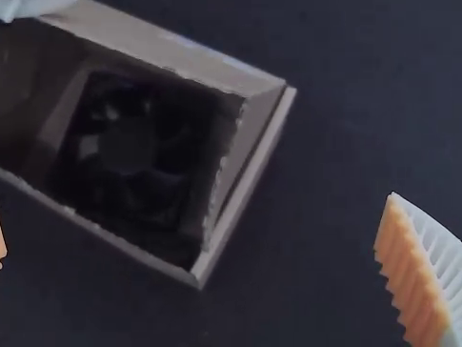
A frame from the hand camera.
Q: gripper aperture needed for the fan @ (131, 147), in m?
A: 0.097
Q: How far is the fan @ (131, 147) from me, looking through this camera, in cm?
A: 36.8
